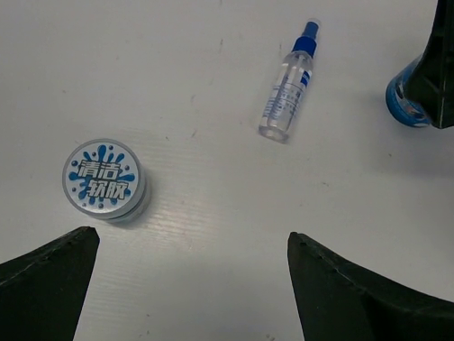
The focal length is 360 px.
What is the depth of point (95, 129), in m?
0.357
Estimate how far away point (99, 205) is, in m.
0.277
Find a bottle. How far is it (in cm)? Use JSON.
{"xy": [289, 87], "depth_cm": 34.3}
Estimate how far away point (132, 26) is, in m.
0.376
